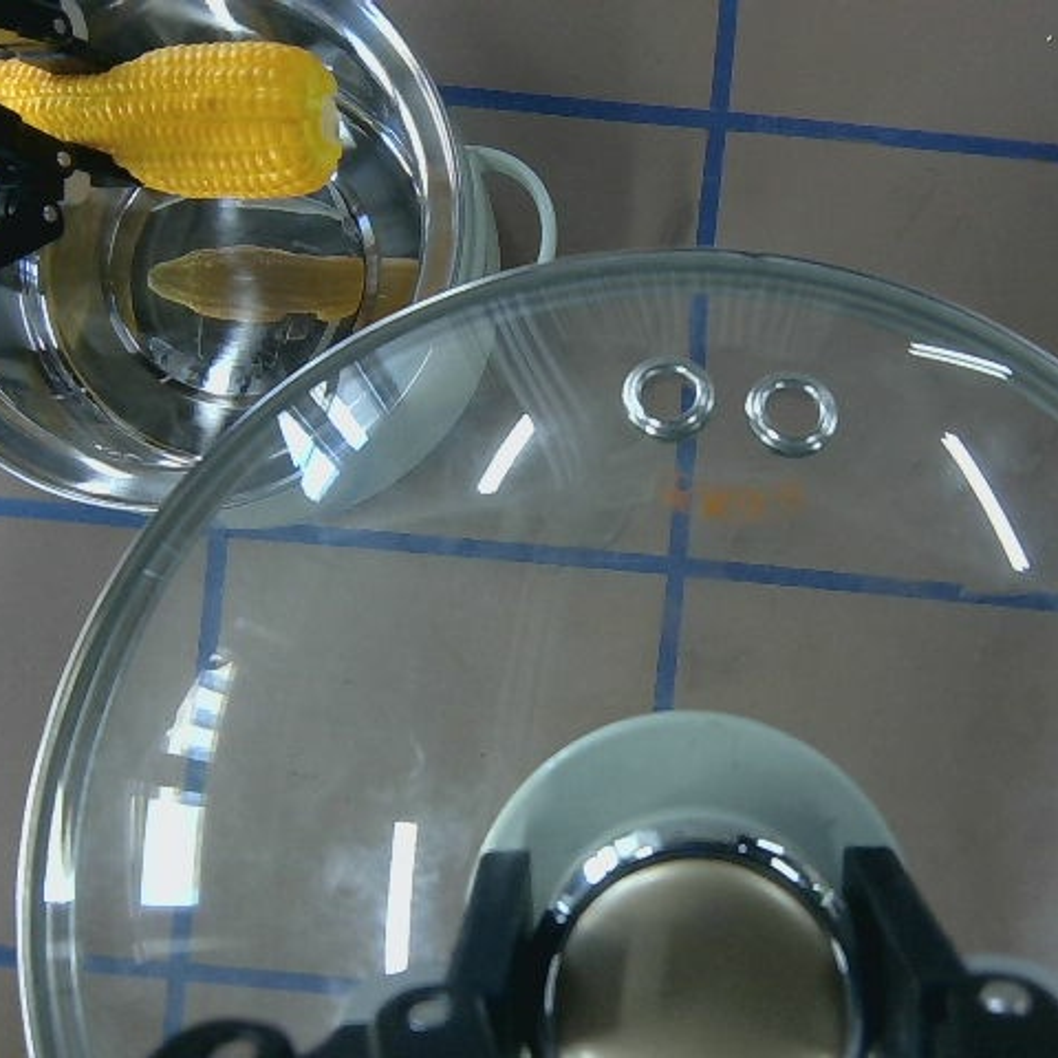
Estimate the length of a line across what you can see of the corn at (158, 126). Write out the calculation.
Physical size: about 4.8 cm
Edges: (158, 49), (158, 188)
Size in pixels = 188 - 49 = 139 px
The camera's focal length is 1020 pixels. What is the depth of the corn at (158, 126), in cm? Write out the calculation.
Depth = focal length * physical size / size in pixels = 1020 * 4.8 / 139 = 35.2 cm
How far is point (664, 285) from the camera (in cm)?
22.0
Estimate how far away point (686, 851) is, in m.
0.143
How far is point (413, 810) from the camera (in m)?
0.251
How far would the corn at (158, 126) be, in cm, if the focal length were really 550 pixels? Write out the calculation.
Depth = focal length * physical size / size in pixels = 550 * 4.8 / 139 = 19.0 cm
